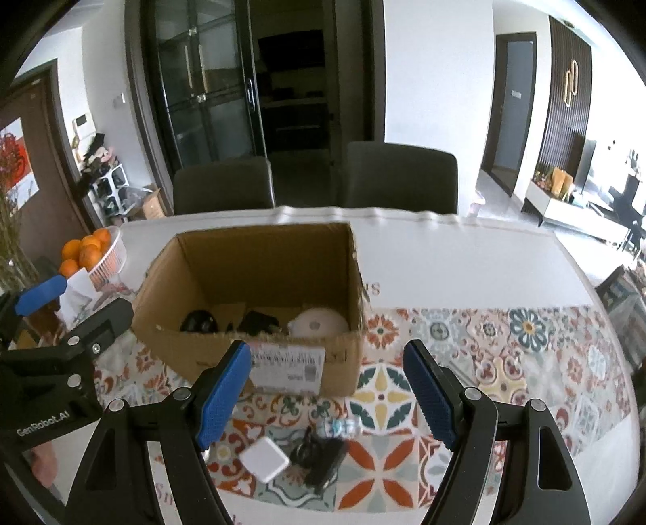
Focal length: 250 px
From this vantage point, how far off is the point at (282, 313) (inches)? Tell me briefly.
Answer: The point at (282, 313) appears at a camera distance of 14.8 in.
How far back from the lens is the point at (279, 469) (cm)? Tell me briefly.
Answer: In camera coordinates, the point at (279, 469) has a depth of 20.3 cm.
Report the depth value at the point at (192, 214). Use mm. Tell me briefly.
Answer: The depth of the point at (192, 214) is 645 mm.
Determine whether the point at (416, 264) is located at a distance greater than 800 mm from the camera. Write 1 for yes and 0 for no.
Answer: 0
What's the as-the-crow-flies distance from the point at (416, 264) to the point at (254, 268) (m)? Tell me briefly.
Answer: Straight-line distance, the point at (416, 264) to the point at (254, 268): 0.295 m.
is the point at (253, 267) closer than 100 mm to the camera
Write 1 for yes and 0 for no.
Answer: 0
